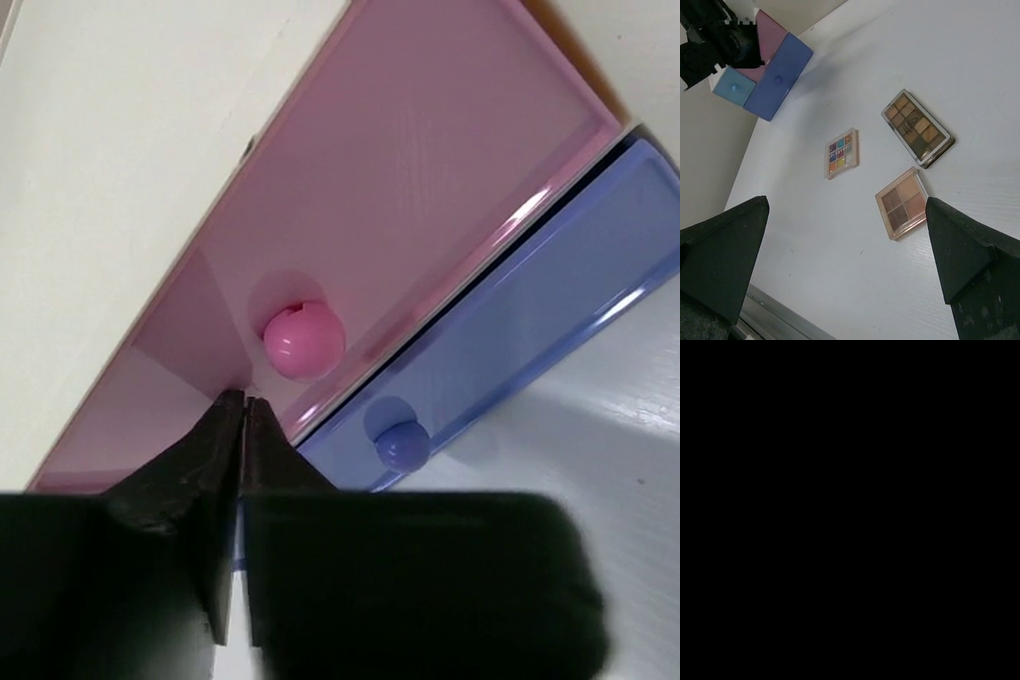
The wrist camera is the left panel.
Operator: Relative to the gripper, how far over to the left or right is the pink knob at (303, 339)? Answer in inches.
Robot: 0.6 inches to the right
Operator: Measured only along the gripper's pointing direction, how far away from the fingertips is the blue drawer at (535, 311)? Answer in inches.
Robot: 1.3 inches
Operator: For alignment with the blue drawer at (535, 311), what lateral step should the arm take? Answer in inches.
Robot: 3.4 inches to the right
